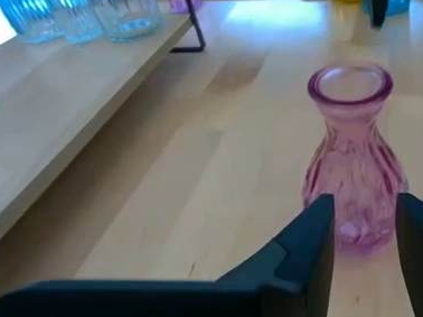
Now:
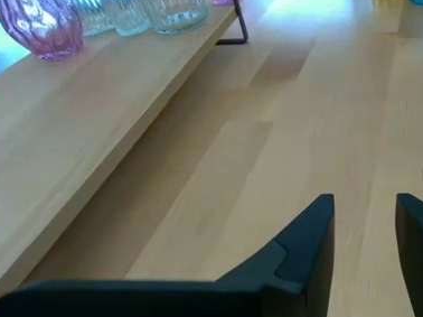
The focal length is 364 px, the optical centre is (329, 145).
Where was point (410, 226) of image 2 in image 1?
on the gripper
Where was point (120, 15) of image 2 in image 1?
[70, 22]
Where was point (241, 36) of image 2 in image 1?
[197, 44]
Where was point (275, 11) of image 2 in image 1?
[233, 20]
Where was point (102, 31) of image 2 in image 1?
[51, 38]
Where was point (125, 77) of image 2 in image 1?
[74, 85]
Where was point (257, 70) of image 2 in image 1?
[213, 77]
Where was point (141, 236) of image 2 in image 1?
[85, 244]
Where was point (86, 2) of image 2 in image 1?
[33, 9]
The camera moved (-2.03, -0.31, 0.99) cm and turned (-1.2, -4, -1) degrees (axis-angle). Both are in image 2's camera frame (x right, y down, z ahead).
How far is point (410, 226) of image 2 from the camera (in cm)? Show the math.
Match in image 1: it moves with the camera, so can't triangulate
Depth ≈ 9.0 cm
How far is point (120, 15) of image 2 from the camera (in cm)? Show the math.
Match in image 1: (70, 22)
Lens distortion: too large to triangulate
Depth ≈ 36.9 cm
